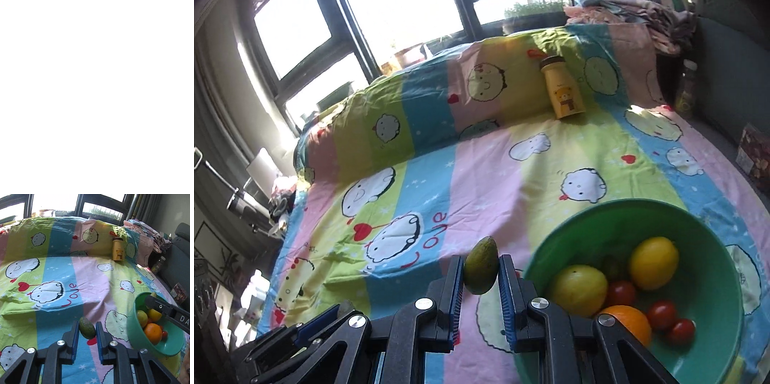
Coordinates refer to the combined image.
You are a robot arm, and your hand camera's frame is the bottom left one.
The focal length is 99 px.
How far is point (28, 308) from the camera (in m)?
0.21
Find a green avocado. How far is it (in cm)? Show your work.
Location: (87, 328)
Opposite edges: (79, 319), (93, 338)
Size in pixels = √((93 - 79)² + (338 - 319)²) = 24 px
True size ≈ 2.8 cm
Depth = focal length · true size / size in pixels = 99 · 2.8 / 24 = 11.5 cm
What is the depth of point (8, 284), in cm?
26.9
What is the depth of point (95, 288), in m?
0.32
